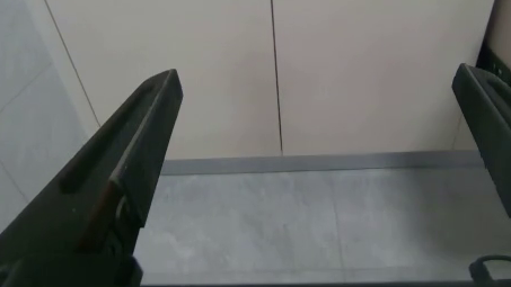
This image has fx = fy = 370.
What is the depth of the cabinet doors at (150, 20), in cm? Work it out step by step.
Physical size ≈ 40.1 cm
Edges: (57, 27), (270, 13)
Size in pixels = sqrt((270 - 57)^2 + (27 - 13)^2) = 213 px
Distance = focal length * physical size / size in pixels = 370 * 40.1 / 213 = 69.7 cm
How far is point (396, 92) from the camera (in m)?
0.83
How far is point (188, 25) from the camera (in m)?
0.70
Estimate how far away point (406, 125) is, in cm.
88.8
